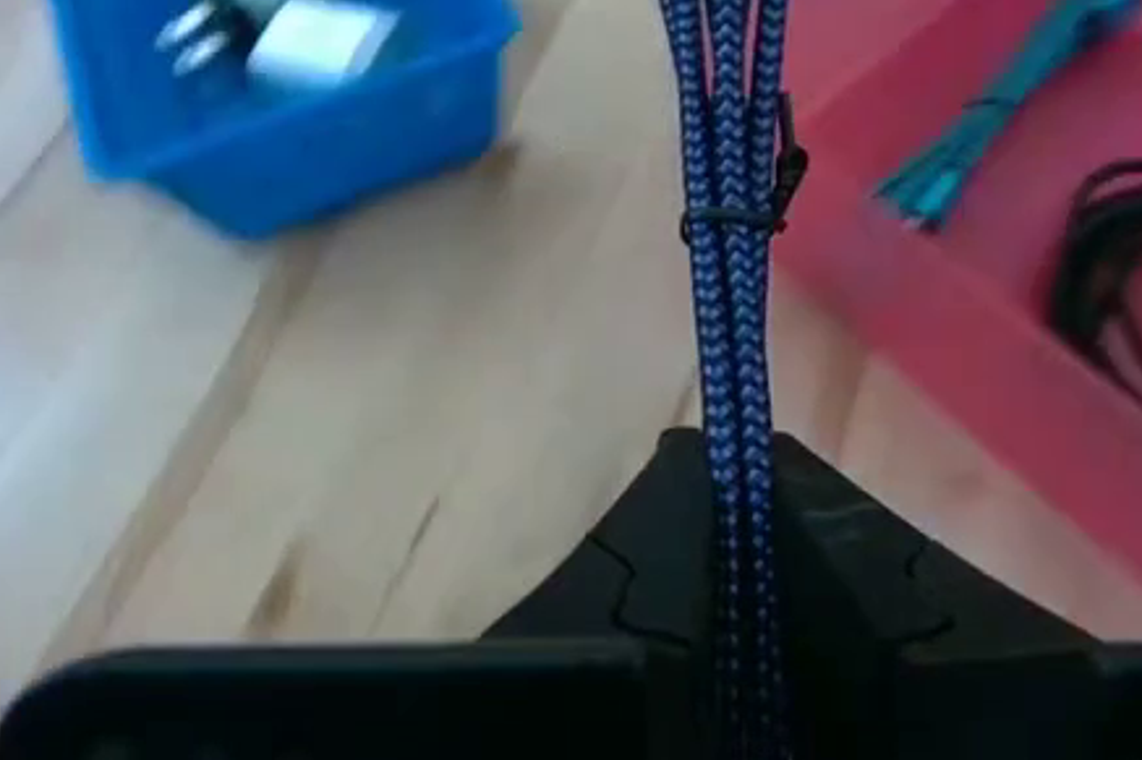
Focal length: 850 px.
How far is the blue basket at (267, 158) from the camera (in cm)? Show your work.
Actual size ~ 12.0 cm
Edges: (58, 40), (508, 40)
Size in the image = 508 - 58 = 450 px
Distance = focal length * actual size / size in the image = 850 * 12.0 / 450 = 22.7 cm
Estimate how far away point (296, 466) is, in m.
0.230
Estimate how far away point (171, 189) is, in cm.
21.9
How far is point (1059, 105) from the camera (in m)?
0.282
